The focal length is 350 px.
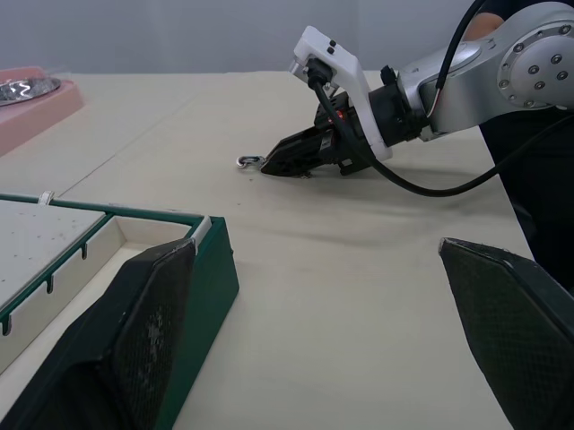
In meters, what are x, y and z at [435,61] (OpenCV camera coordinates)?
(0.107, -0.109, 0.253)

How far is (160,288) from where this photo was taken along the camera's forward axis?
7.3 centimetres

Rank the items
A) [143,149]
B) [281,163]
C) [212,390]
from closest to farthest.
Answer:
[212,390] → [281,163] → [143,149]

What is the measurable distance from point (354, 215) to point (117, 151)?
300 mm

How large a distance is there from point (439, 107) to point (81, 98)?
56.4 centimetres

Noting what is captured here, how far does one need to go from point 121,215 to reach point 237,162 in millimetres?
169

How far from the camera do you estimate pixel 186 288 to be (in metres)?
0.091

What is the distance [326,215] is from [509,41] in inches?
6.50

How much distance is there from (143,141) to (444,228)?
1.168ft

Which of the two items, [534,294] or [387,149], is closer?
[534,294]

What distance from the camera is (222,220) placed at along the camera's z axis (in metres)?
0.194

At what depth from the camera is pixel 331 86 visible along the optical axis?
26.0cm

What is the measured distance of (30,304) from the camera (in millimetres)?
160

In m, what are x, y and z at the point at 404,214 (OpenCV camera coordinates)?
(0.090, 0.000, 0.270)

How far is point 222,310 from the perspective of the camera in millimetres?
204

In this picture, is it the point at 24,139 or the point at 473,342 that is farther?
the point at 24,139

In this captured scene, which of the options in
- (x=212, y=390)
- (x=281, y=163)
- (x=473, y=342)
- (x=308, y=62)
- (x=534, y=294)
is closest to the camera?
(x=534, y=294)

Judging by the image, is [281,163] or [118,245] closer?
[118,245]

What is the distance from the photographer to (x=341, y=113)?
11.05 inches

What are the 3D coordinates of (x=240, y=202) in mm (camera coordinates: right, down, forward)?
(-39, -10, 306)

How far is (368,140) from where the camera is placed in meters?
0.270

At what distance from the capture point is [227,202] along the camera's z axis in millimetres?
309

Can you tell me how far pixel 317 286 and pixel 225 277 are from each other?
5.9 cm
